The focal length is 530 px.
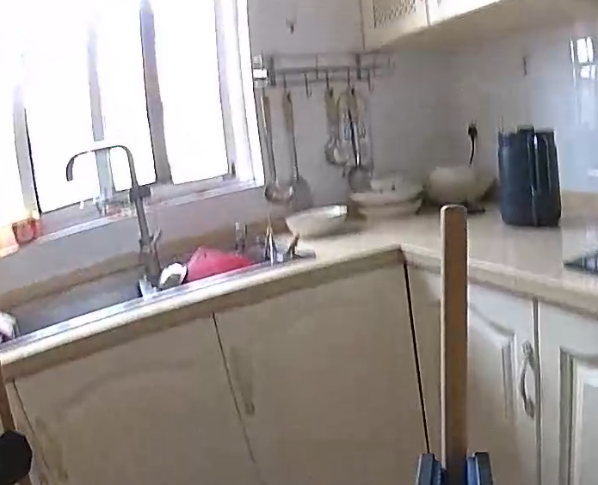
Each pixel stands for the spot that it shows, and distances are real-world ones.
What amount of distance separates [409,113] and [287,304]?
968mm

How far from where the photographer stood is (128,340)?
98.1 centimetres

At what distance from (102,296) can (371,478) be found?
88.6 centimetres

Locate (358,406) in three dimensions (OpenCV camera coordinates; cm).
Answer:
(12.9, 37.3, 117.3)

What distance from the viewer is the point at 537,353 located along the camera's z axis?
2.652ft

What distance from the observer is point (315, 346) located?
3.677ft

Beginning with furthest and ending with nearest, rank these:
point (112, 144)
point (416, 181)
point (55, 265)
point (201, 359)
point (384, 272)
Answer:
point (416, 181)
point (55, 265)
point (112, 144)
point (384, 272)
point (201, 359)

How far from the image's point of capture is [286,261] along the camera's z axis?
1.179m

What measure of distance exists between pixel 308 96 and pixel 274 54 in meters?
0.179

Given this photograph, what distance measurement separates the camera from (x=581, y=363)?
0.716 metres

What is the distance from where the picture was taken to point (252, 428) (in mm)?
1087

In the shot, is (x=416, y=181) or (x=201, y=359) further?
(x=416, y=181)

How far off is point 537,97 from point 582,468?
1.117 m

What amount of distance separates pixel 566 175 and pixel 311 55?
87.7 cm

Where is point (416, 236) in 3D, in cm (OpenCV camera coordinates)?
(27.9, -1.7, 124.8)

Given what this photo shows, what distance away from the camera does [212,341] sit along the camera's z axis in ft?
3.414

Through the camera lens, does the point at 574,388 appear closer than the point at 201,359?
Yes

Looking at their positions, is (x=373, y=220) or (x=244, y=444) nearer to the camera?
(x=244, y=444)

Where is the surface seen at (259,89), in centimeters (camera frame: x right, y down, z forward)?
(-14.1, -47.3, 160.7)

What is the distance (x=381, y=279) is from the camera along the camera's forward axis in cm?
115.4

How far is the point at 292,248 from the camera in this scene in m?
1.224

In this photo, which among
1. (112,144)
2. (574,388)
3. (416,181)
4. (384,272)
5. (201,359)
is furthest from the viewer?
(416,181)

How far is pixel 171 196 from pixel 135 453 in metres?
0.851
